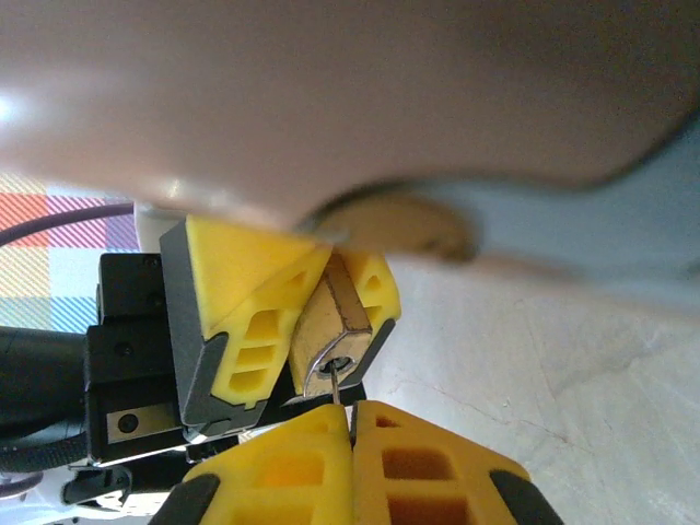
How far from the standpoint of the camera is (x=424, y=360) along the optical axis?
0.28 m

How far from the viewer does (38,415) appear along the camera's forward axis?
0.587 feet

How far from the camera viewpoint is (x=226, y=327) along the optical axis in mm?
99

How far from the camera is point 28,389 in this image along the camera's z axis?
0.18 metres

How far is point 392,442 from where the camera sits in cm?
7.2

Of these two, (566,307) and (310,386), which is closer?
(310,386)

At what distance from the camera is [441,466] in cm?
7.0

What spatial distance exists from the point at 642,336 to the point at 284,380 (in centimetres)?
11.3

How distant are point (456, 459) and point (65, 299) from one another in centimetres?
84.6

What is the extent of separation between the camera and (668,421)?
0.412 feet

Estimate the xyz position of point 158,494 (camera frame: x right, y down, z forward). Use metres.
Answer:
(-0.102, 0.127, 0.233)

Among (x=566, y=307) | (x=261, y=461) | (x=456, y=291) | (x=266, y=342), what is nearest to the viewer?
(x=261, y=461)

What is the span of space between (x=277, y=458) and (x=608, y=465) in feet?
0.43

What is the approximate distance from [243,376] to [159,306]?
4.9 centimetres

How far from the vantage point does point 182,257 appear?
0.12 metres

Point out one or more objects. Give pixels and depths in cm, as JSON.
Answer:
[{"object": "brass padlock", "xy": [334, 317], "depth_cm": 10.1}, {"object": "thin dark key", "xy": [334, 385], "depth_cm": 11.4}]

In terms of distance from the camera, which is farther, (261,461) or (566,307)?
(566,307)

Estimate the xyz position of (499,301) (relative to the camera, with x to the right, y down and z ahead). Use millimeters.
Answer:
(74, 18, 206)
